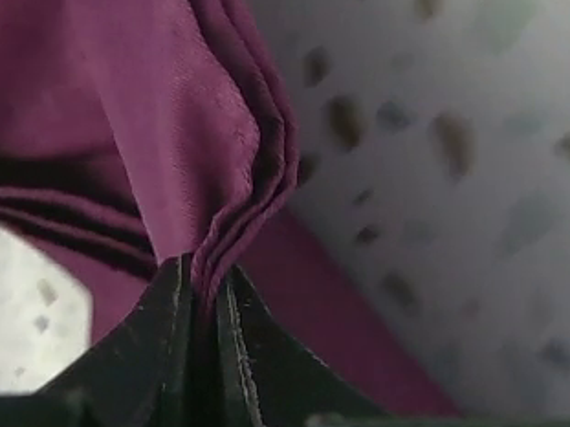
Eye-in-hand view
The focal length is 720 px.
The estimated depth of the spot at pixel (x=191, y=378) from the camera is 0.101 m.
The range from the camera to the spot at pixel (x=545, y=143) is 0.195 m.
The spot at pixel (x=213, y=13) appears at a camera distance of 0.148 m.
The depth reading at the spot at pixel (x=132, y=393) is 0.080 m.
